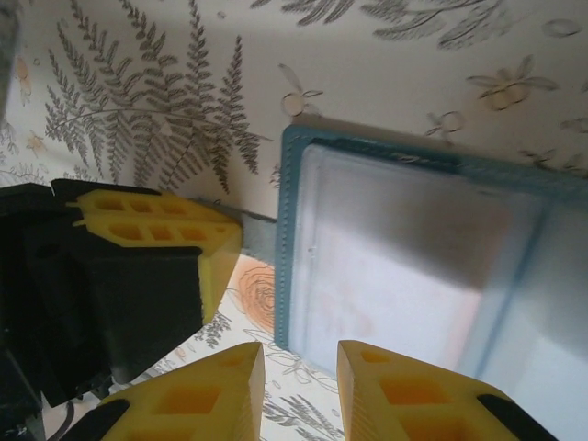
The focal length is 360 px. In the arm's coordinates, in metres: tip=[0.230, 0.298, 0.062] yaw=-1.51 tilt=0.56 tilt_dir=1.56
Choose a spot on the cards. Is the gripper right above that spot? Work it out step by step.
Cards: pixel (386, 266)
Where the gripper would land: (361, 282)
Offset right in the picture ≈ 0.009 m
Offset up in the picture ≈ 0.008 m
Picture right, in the arm's axes = (cos(yaw), sin(yaw)) = (cos(-1.51), sin(-1.51)) = (0.061, -0.998)
Picture up, in the arm's axes = (-sin(yaw), cos(yaw)) = (0.998, 0.061)
Move = offset right × picture right + offset up × picture up = 0.009 × (0.061, -0.998) + 0.008 × (0.998, 0.061) = (0.009, -0.008) m
New position = tip + move = (0.230, 0.298) + (0.009, -0.008) = (0.239, 0.290) m
Distance to move = √(0.009² + (-0.008)²) = 0.012 m
Lined up (within 0.02 m)? 0.012 < 0.02, so yes
